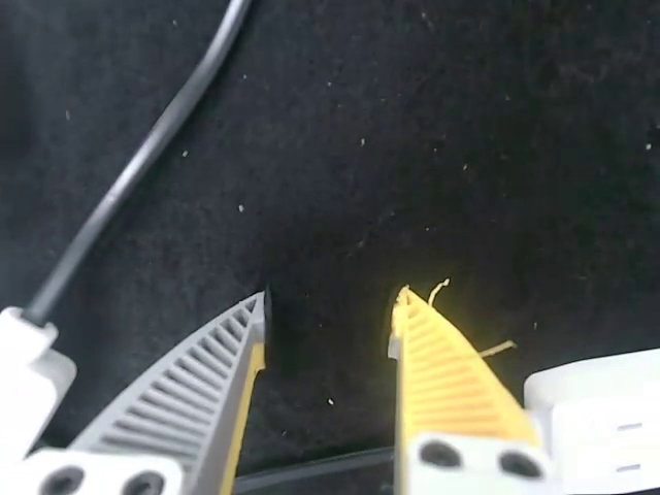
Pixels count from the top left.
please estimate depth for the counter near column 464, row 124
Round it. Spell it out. Twelve centimetres
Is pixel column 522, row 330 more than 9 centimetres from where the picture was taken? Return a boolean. True
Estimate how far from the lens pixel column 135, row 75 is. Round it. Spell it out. Eleven centimetres
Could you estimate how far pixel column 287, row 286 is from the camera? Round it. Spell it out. Twelve centimetres
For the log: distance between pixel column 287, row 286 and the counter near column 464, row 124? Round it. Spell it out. Six centimetres
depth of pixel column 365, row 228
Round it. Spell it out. Twelve centimetres
